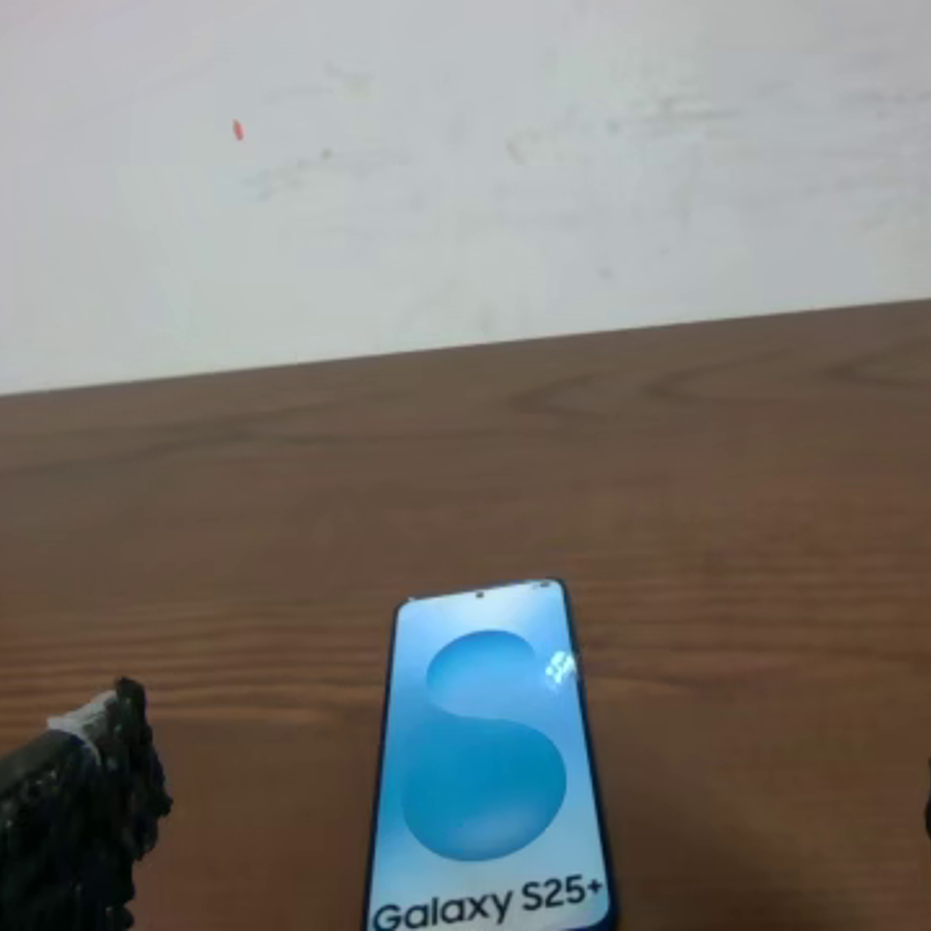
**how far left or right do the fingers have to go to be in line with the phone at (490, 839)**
Measured left/right from the fingertips, the phone at (490, 839) sits 0.019 m left.

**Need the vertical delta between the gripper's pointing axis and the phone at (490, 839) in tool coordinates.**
For the arm to point straight at the phone at (490, 839), its up/down shift in the gripper's own frame is 0.149 m down.

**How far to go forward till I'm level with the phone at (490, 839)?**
For the fingertips to be even with the phone at (490, 839), the arm must advance 0.114 m.

